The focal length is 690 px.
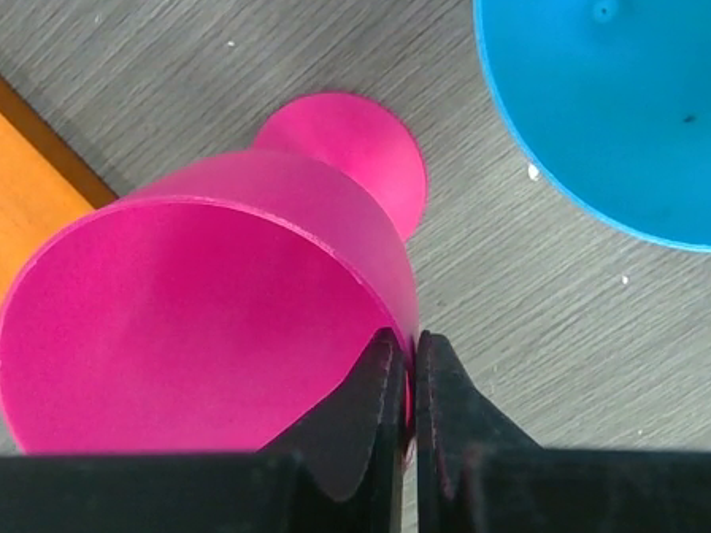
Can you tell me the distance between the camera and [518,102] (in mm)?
115

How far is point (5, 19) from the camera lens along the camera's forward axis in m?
0.287

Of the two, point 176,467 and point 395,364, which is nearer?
point 176,467

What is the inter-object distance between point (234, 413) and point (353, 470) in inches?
4.27

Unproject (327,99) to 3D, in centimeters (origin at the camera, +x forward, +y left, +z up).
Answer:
(27.2, 1.0, 6.6)

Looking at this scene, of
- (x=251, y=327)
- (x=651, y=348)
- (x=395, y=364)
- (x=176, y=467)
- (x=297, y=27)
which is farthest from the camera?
(x=651, y=348)

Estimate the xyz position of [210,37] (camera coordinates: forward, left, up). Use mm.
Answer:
(276, 57, 91)

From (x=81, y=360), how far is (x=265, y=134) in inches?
5.63

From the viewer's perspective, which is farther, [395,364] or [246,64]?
[246,64]

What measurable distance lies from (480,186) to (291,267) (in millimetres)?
116

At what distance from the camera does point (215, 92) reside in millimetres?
284

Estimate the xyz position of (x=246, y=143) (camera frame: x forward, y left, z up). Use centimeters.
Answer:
(28.9, 4.4, 5.1)

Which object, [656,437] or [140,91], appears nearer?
[140,91]

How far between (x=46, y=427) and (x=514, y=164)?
0.638 ft

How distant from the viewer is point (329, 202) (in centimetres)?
13.6

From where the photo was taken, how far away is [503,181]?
278 mm

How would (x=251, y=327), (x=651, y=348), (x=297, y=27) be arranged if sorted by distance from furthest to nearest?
(x=651, y=348), (x=297, y=27), (x=251, y=327)

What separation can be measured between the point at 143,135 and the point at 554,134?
21.6cm

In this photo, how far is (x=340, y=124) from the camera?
270mm

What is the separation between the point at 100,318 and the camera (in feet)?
0.543

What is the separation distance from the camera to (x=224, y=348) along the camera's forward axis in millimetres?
186

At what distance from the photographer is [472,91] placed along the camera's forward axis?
26.7cm

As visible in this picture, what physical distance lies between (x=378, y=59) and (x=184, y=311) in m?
0.138
